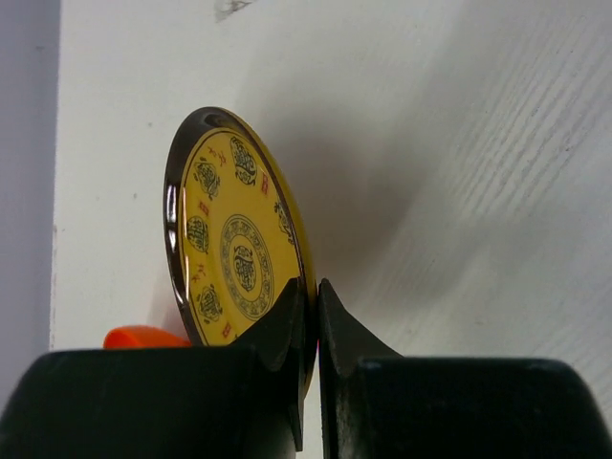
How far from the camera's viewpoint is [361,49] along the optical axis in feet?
0.63

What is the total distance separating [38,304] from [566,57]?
72.7 centimetres

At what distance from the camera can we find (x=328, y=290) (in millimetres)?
136

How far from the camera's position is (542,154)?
15.0 cm

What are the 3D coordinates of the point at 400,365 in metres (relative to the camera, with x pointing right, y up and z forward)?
(0.008, -0.012, 0.034)

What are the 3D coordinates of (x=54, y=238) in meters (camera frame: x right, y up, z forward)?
(-0.360, -0.004, 0.518)

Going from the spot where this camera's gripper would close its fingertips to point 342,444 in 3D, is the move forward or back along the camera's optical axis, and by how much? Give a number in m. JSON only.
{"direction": "back", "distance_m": 0.093}

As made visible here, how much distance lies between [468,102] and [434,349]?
121 millimetres

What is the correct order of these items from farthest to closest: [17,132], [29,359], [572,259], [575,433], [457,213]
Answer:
[29,359], [17,132], [457,213], [572,259], [575,433]

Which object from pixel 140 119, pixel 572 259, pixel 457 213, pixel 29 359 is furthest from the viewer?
pixel 29 359

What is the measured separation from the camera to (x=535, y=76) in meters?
0.15

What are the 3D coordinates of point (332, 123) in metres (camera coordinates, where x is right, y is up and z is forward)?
(0.010, 0.062, 0.209)

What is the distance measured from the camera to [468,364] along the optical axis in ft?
0.11

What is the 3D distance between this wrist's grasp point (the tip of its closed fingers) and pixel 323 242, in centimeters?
7.9

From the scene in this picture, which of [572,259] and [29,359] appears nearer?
[572,259]

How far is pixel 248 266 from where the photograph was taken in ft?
0.60

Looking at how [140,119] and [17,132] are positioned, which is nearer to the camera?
[140,119]

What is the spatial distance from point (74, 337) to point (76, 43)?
0.39 meters

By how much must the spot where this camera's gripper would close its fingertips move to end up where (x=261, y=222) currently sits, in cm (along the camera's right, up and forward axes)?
(-2.2, 2.4, 2.0)

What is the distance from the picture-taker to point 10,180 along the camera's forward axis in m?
0.47

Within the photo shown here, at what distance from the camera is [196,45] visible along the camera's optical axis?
0.883ft

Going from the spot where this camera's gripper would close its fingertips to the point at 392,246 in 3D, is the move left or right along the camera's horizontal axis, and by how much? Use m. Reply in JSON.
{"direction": "right", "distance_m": 0.043}

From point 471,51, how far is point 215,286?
0.554 ft

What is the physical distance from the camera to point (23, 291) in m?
0.56

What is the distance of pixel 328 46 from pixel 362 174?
7.2 centimetres

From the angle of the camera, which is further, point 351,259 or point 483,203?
point 351,259

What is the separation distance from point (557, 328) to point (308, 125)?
161 millimetres
